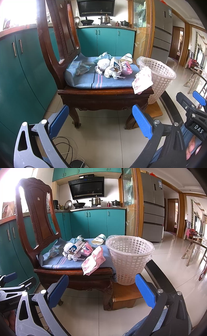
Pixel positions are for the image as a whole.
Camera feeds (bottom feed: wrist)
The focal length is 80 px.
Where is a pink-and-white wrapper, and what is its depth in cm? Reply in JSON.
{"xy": [94, 260], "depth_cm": 25.6}
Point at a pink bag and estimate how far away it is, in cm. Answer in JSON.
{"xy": [86, 249], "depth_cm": 37.7}
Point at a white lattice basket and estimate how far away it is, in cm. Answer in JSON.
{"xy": [130, 258], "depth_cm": 33.8}
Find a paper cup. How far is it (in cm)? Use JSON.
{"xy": [99, 239], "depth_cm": 52.7}
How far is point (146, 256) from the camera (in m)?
0.331
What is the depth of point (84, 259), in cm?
37.7
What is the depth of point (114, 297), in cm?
40.5
